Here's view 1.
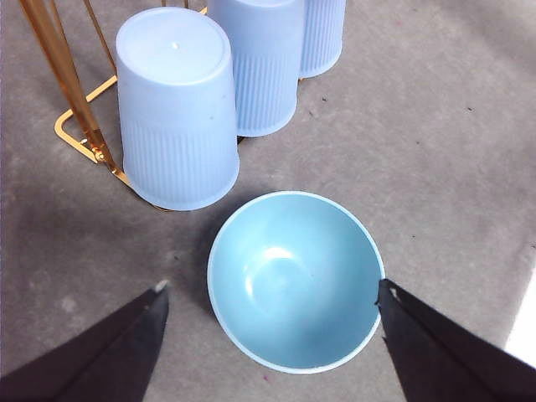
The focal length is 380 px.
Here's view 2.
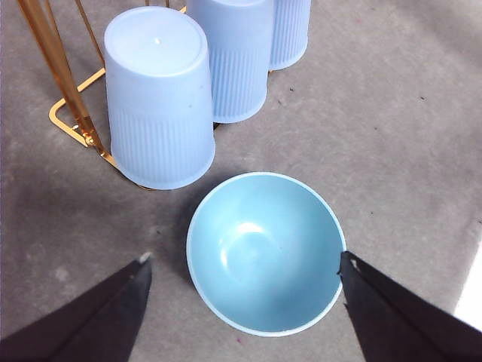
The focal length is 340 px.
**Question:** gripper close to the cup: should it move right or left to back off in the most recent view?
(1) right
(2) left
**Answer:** (1)

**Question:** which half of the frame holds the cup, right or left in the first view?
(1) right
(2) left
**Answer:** (2)

